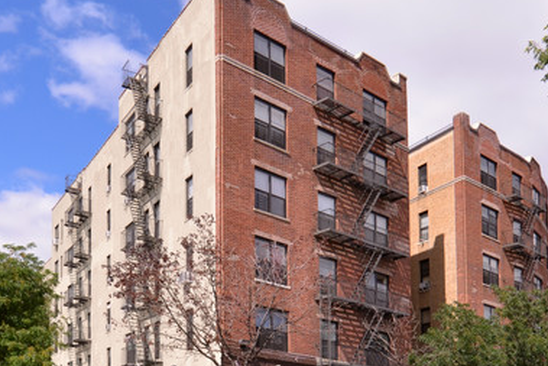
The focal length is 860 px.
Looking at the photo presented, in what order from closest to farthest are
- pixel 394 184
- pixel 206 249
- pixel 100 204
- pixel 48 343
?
pixel 206 249
pixel 48 343
pixel 394 184
pixel 100 204

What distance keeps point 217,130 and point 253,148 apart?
209 cm

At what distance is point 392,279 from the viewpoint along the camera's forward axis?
144 feet

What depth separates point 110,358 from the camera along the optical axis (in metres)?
48.9

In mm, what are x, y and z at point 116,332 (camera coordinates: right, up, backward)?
(-8848, -8360, -47874)

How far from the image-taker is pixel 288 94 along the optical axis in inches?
1554

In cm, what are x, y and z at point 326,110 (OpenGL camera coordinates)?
(250, 346, -4118)

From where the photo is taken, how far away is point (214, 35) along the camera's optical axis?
36965mm

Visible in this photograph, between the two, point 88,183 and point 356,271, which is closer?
point 356,271

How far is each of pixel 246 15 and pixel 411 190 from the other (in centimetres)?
2048

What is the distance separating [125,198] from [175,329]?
14755mm

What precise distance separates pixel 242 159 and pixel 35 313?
36.5ft

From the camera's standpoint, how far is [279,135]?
3878 cm

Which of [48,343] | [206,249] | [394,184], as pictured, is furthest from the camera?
[394,184]

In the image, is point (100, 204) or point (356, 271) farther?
point (100, 204)

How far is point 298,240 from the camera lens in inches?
1502

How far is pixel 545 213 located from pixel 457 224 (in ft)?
43.2

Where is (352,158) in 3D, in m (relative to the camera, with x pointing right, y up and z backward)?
(3.85, 1.21, -42.19)

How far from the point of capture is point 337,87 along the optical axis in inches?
1663

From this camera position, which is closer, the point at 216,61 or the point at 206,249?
the point at 206,249

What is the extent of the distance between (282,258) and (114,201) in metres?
17.2

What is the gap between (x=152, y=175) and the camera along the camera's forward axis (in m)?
41.8

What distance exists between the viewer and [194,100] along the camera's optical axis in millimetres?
38292
